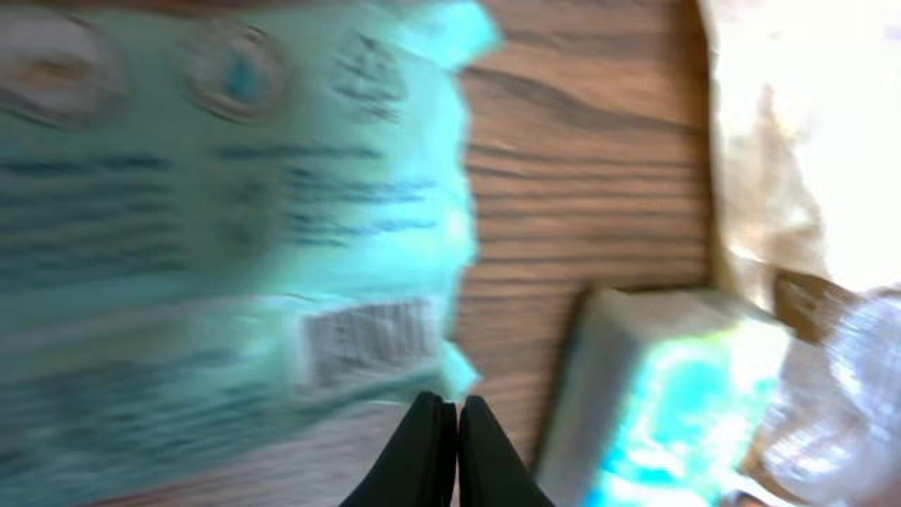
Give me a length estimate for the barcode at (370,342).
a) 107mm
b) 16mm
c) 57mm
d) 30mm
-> d
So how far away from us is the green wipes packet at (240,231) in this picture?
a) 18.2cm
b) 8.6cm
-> b
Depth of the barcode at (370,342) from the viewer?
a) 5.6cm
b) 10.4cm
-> b
